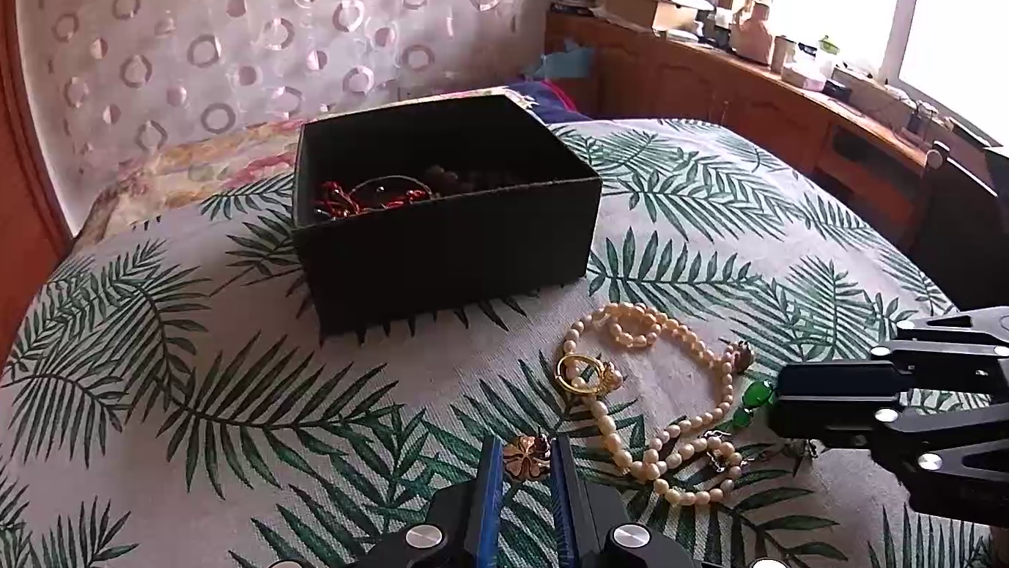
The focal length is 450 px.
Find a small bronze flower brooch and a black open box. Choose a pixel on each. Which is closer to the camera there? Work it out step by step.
Small bronze flower brooch: at (526, 454), depth ≈ 15.4 cm
Black open box: at (454, 249), depth ≈ 17.7 cm
Depths: 15.4 < 17.7
Closer to the camera: small bronze flower brooch
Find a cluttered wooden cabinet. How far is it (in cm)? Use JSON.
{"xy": [747, 80], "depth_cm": 112.6}
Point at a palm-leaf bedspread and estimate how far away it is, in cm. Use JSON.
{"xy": [161, 396], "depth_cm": 15.3}
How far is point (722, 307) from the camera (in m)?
0.216
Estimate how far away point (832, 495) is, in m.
0.144
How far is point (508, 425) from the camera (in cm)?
16.2
